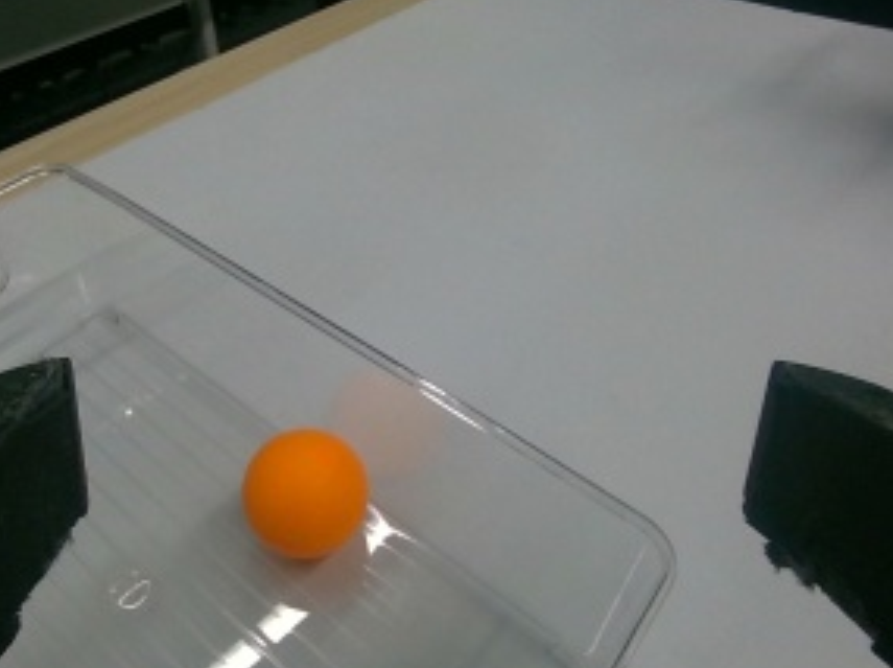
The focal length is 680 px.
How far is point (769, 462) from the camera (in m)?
0.084
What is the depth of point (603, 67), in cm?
48.5
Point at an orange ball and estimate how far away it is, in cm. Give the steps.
Position in the image: (305, 481)
Edge pixels: (242, 493), (368, 493)
Size in the image = 368 - 242 = 126 px
Real size ≈ 3.9 cm
Depth = focal length × real size / size in the image = 680 × 3.9 / 126 = 21.0 cm
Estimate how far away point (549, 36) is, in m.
0.523
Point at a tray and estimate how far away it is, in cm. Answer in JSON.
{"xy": [477, 613], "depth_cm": 21.8}
